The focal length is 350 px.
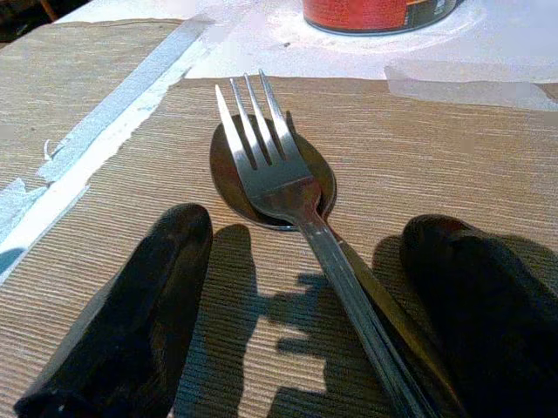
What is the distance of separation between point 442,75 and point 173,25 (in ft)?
0.683

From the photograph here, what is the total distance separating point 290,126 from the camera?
0.157 m

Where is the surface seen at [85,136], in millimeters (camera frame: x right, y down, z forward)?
(-98, -35, 177)

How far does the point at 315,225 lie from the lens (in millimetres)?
108

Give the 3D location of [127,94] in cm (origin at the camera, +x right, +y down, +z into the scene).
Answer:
(-8.7, -6.5, 20.3)

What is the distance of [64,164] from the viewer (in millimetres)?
162

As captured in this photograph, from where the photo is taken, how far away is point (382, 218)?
0.114m

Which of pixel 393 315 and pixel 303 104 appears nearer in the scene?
pixel 393 315

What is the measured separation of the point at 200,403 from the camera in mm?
85

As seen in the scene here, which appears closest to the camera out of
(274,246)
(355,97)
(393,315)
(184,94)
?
(393,315)

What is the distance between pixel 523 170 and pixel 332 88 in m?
0.093

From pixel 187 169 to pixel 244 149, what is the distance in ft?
0.091

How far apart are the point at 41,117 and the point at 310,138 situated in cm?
15.6

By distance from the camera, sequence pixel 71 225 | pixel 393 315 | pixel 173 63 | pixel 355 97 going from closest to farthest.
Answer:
pixel 393 315, pixel 71 225, pixel 355 97, pixel 173 63

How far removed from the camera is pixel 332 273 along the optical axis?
0.317ft

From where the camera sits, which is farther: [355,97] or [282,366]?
[355,97]

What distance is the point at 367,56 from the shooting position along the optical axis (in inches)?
7.83

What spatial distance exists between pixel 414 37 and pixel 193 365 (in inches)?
8.33

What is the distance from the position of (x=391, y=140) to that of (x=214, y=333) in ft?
0.324

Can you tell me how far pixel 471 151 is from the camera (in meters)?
0.129

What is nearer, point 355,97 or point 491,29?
point 355,97

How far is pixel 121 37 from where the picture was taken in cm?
26.9

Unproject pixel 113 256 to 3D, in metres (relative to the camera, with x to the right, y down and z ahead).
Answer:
(-0.056, 0.017, 0.119)
